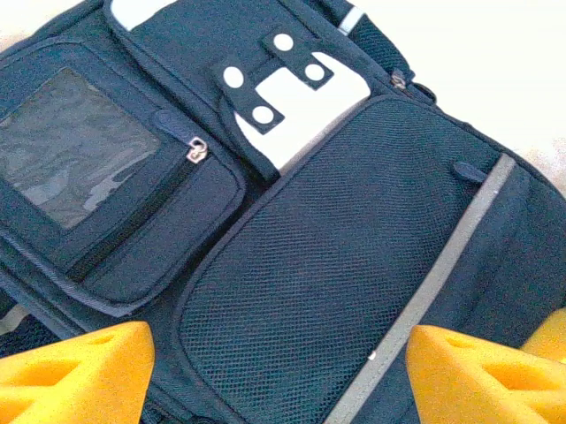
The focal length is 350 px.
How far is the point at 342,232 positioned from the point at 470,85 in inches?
12.77

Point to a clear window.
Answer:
[75,150]

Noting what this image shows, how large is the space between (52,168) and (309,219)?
15.8cm

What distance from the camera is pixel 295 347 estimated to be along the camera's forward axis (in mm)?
178

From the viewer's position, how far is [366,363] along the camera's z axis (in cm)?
17.8

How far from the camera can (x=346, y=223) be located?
0.22 meters

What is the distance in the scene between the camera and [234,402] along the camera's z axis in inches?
6.45

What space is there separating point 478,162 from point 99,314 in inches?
10.55

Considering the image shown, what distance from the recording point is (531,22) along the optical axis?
0.48m

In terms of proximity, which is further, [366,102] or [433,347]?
[366,102]

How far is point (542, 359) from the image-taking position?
7.2cm

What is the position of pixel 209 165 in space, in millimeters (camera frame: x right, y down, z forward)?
(-44, -32, 226)

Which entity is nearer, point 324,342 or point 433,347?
point 433,347

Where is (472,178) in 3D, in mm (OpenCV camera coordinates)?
(136, -25, 241)

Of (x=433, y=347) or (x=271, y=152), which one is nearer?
(x=433, y=347)

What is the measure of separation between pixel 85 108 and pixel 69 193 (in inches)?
2.45

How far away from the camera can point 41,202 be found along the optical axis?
19.8 cm

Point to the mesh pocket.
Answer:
(327, 265)

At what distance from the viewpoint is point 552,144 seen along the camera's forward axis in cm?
41.9
